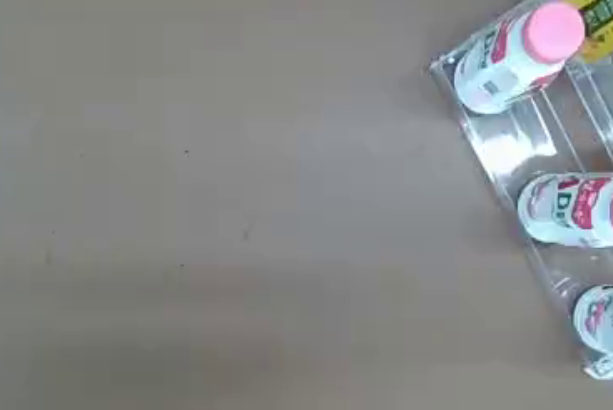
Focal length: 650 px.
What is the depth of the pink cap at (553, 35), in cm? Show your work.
True span ≈ 4.0 cm
Edges: (553, 2), (553, 62)
Apparent span = 62 - 2 = 60 px
Distance from the camera = focal length · true span / apparent span = 650 · 4.0 / 60 = 43.3 cm
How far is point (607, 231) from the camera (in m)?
0.472
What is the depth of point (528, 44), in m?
0.444
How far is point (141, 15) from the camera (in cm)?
62.5
